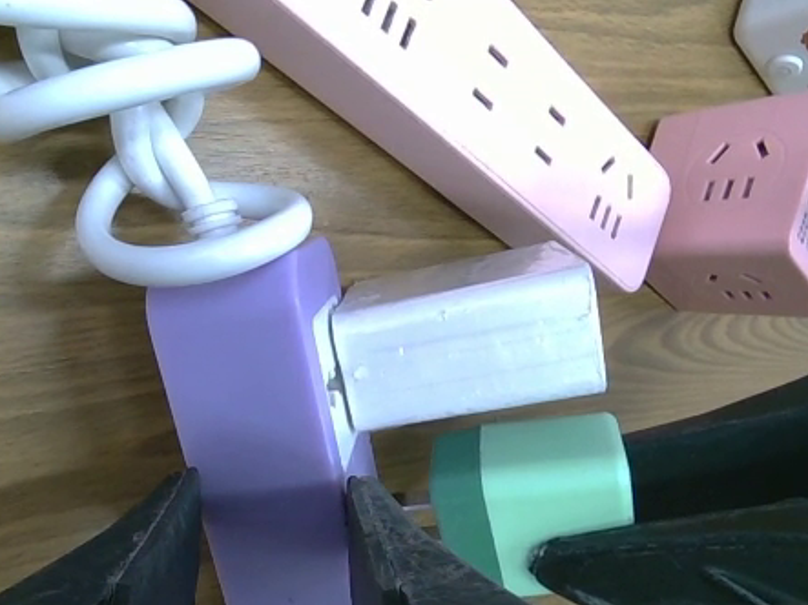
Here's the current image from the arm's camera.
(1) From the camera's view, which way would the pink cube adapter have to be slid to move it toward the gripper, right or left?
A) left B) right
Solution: A) left
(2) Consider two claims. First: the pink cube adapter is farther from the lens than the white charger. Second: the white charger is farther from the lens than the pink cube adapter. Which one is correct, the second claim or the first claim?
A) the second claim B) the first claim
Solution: B) the first claim
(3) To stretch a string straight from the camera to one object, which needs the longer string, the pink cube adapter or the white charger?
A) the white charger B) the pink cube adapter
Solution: B) the pink cube adapter
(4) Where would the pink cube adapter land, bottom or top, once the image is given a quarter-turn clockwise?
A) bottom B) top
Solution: A) bottom
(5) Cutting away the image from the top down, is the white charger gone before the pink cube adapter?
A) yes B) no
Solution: B) no
